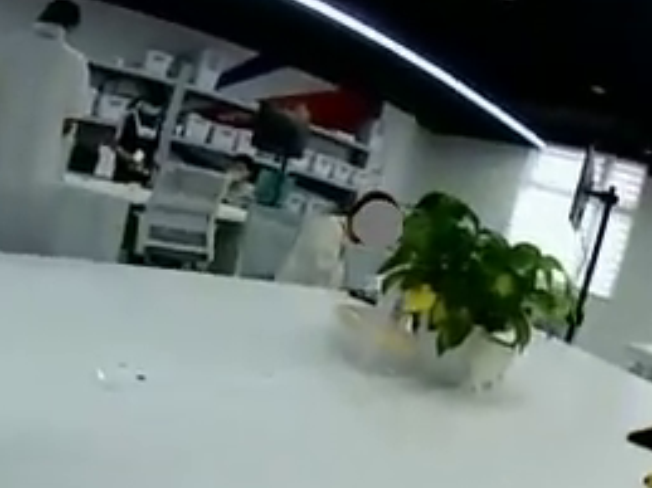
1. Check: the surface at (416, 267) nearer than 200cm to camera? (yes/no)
Yes.
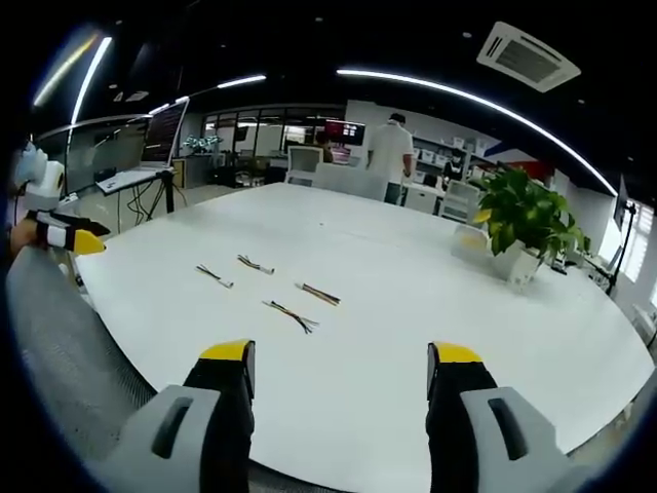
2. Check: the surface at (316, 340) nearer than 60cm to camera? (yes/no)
Yes.
